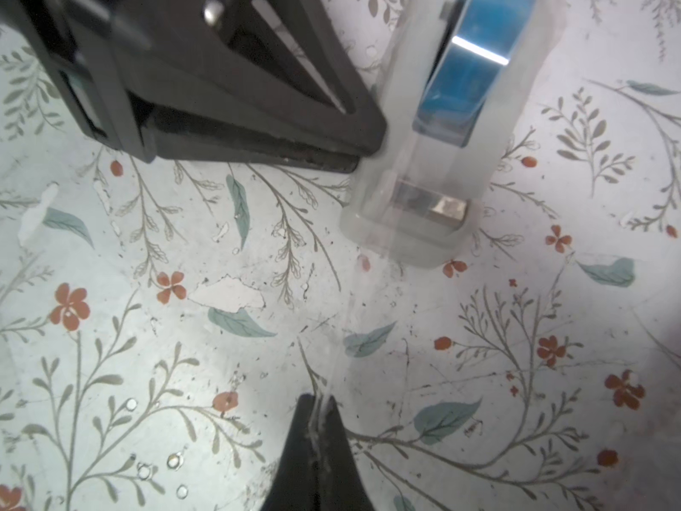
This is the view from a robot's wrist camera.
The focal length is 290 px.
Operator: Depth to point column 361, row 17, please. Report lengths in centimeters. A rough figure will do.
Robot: ~16 centimeters
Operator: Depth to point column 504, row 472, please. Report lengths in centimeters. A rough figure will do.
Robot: ~13 centimeters
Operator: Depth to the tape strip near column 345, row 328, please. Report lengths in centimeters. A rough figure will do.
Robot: ~13 centimeters
